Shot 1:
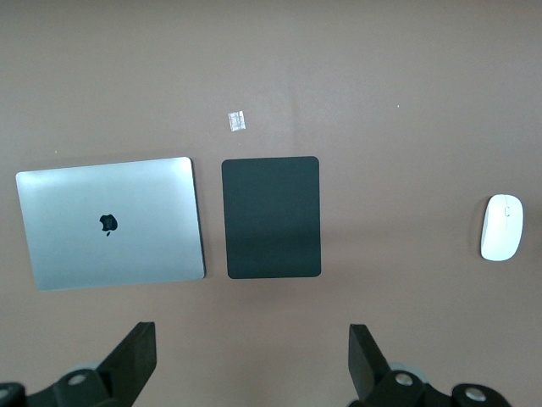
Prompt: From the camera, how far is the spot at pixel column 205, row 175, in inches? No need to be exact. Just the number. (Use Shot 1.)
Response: 22

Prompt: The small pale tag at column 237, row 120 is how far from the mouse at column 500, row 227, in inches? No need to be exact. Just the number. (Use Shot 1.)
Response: 18

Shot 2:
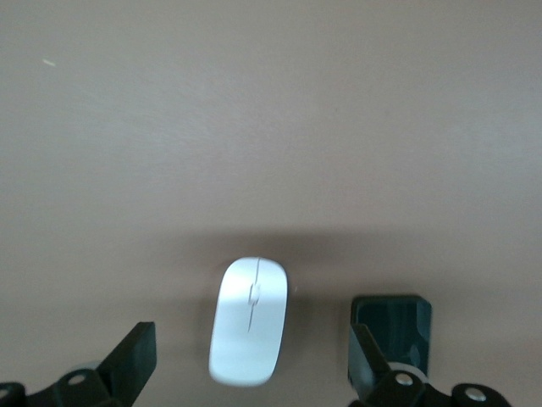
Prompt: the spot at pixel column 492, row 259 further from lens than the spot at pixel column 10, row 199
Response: yep

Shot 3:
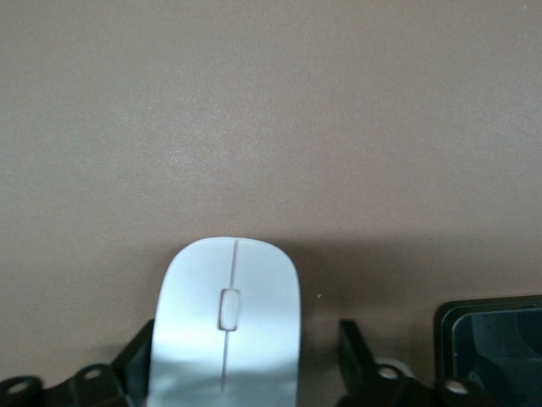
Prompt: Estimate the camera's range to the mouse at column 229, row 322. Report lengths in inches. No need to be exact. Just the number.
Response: 5

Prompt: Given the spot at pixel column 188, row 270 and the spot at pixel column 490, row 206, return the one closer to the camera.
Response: spot at pixel column 188, row 270

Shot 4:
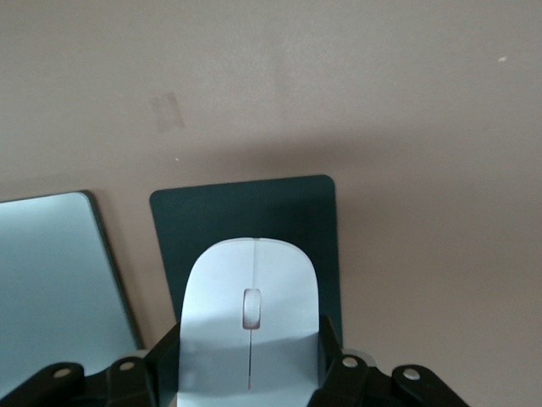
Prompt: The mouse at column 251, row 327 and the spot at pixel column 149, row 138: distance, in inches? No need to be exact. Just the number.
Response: 8

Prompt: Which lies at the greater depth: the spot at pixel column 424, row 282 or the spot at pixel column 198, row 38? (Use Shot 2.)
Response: spot at pixel column 424, row 282

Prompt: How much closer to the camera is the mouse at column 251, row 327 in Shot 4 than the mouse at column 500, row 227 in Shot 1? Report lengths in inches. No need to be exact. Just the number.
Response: 16

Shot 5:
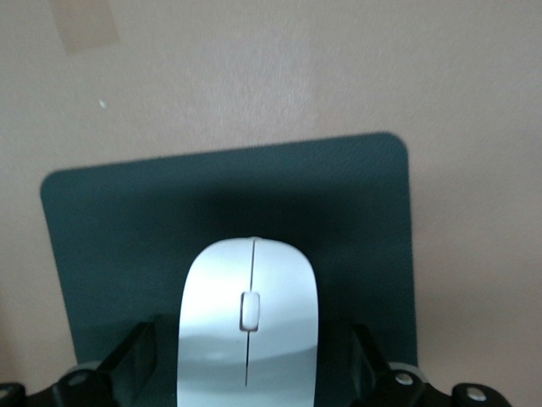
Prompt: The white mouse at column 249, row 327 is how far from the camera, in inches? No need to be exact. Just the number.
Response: 5

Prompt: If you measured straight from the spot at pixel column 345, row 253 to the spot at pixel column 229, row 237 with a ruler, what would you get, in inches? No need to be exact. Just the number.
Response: 2

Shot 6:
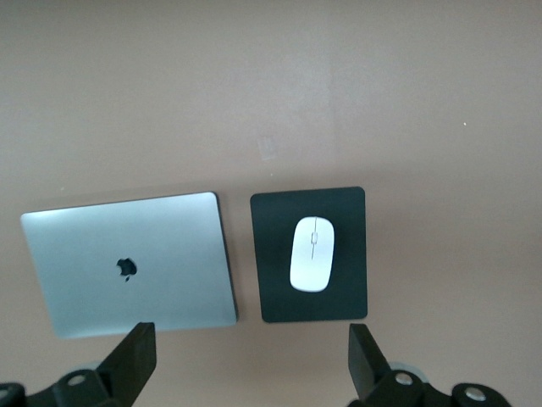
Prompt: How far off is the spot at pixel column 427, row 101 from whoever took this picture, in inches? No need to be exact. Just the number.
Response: 17

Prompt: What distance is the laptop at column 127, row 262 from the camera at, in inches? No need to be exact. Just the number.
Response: 19

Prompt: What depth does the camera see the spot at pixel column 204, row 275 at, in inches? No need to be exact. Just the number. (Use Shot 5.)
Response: 5

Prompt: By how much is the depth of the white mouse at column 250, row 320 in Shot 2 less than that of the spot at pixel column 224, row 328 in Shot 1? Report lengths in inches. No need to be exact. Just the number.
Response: 12

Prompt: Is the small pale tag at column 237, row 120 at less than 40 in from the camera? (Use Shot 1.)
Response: yep

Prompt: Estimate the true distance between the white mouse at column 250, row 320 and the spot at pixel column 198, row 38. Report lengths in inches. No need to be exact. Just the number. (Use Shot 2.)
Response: 10

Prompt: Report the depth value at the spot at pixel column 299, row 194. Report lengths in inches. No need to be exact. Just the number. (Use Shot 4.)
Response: 11

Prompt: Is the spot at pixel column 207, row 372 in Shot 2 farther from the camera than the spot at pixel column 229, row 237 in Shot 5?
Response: yep

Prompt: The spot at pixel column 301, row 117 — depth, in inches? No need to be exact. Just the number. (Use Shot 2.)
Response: 11

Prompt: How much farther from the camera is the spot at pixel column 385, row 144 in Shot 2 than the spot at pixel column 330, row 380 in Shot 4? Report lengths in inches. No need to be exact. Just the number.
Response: 8

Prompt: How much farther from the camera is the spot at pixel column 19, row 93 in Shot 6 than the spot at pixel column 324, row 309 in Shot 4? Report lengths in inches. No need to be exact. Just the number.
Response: 6

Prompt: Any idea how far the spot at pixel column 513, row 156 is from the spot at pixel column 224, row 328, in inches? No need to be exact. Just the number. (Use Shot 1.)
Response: 23

